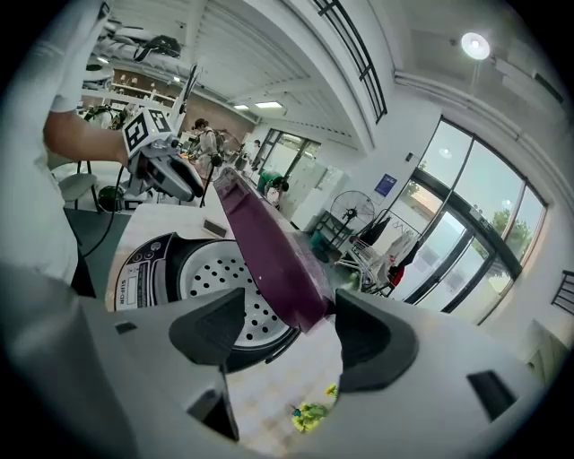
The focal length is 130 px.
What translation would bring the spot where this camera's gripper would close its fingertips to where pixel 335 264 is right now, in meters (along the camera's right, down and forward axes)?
(0.936, 0.694, 2.385)

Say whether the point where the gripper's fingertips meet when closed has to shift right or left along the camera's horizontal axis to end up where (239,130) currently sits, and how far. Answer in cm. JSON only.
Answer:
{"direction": "left", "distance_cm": 212.0}

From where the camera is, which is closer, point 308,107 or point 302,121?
point 308,107

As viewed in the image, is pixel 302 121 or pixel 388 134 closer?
pixel 388 134

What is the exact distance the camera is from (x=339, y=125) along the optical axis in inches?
107.21

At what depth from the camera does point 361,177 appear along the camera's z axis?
282.0cm

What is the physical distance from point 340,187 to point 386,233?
1.463m

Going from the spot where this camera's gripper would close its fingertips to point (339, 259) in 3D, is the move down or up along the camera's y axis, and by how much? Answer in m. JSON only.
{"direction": "down", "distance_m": 0.682}

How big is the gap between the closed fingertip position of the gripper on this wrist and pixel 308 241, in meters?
2.907

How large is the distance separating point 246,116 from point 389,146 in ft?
17.822

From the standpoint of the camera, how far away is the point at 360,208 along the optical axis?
281.1 centimetres

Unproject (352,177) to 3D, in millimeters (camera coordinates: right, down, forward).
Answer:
(1548, -1153, 2953)

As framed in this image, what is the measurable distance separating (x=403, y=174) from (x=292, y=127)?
385.6 centimetres

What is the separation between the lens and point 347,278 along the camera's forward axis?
2.436 meters

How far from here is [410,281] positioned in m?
2.190

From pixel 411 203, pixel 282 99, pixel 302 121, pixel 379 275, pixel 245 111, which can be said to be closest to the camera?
pixel 379 275

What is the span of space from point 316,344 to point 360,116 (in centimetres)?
300.4

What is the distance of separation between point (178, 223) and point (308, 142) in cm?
459.2

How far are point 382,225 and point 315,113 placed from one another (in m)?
3.066

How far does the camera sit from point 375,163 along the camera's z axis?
2620mm

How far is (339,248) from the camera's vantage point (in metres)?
3.117

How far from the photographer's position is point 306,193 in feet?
10.935

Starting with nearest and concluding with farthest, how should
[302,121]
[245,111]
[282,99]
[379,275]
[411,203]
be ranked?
[379,275]
[411,203]
[282,99]
[302,121]
[245,111]

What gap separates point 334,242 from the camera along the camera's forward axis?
3.180m

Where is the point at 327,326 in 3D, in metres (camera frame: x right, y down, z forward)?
(0.161, 0.408, 0.460)

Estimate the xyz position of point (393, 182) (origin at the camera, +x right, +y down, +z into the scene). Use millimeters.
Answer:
(2232, -912, 2384)
